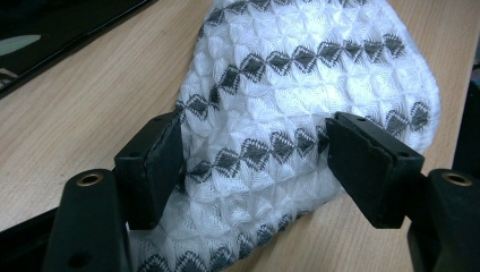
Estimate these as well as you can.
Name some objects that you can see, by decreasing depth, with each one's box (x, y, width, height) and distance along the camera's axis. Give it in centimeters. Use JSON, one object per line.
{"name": "black glossy tray", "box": [0, 0, 153, 99], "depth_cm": 11.3}
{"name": "white patterned cloth", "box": [130, 0, 310, 271], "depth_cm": 9.5}

